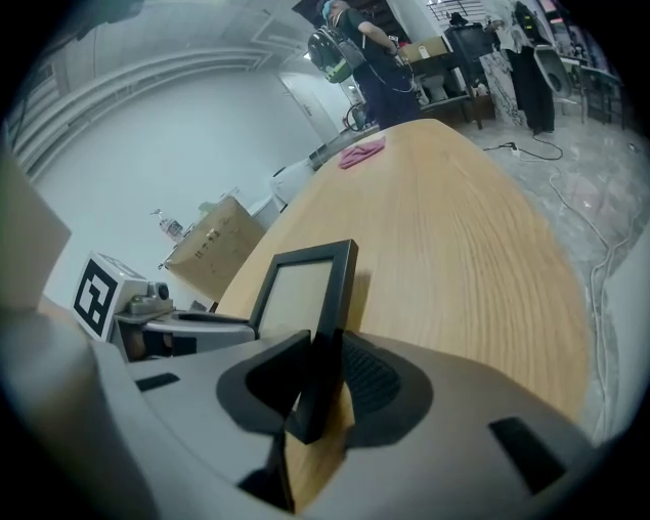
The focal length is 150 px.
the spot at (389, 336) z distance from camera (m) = 0.096
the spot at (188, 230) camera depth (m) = 0.777
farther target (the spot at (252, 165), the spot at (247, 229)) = spot at (252, 165)
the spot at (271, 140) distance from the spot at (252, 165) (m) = 0.658
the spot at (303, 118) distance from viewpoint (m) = 2.574
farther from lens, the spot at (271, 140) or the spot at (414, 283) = spot at (271, 140)
